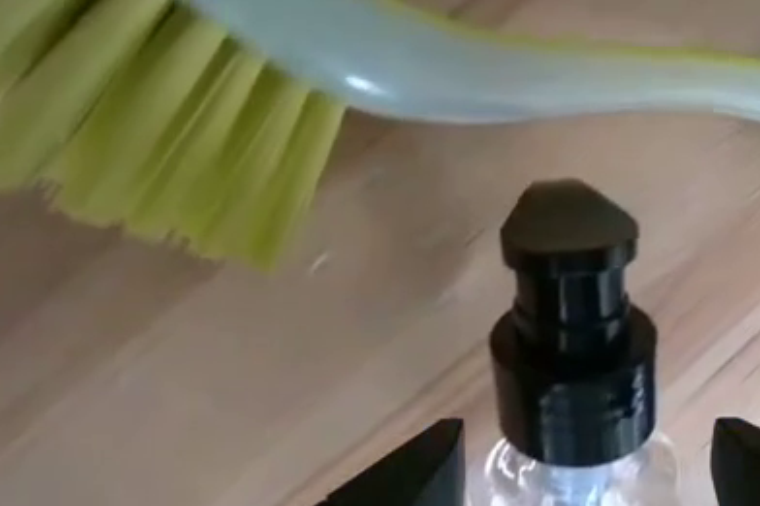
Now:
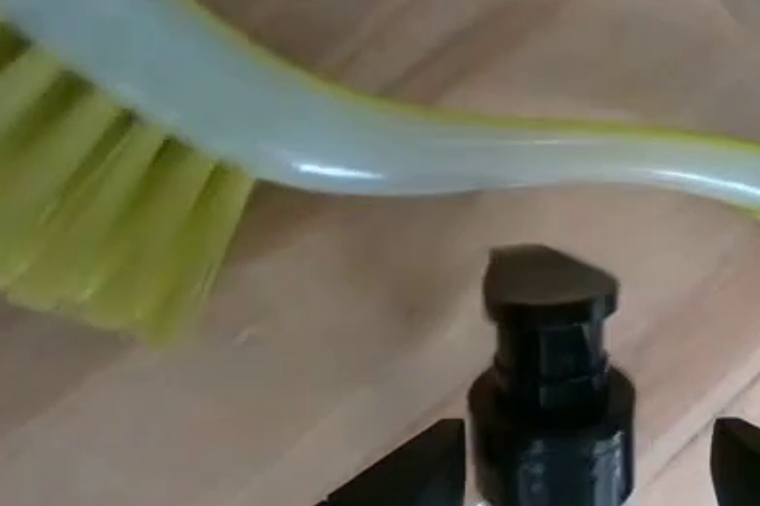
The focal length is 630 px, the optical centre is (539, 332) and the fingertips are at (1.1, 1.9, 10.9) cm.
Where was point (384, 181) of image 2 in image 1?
[452, 108]
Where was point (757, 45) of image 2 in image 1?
out of view
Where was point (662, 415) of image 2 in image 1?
[696, 342]
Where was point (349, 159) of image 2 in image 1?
[423, 86]
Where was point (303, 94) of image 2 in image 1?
[379, 16]
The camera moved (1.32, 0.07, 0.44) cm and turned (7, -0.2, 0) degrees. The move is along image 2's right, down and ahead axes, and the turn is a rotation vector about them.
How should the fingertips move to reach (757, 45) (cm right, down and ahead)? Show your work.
Match in image 1: out of view, so can't triangulate
Depth by eye ≈ 15.2 cm
Right of the camera = (x - centre x) * depth / focal length = (757 - 539) * 15.2 / 630 = 5.3 cm
Down from the camera = (y - centre y) * depth / focal length = (45 - 332) * 15.2 / 630 = -6.9 cm
Offset = (right, down, depth) - fingertips = (5.3, -6.9, 15.2) - (1.1, 1.9, 10.9) = (4.2, -8.8, 4.3) cm
Would closing now pinch that exact spot? no
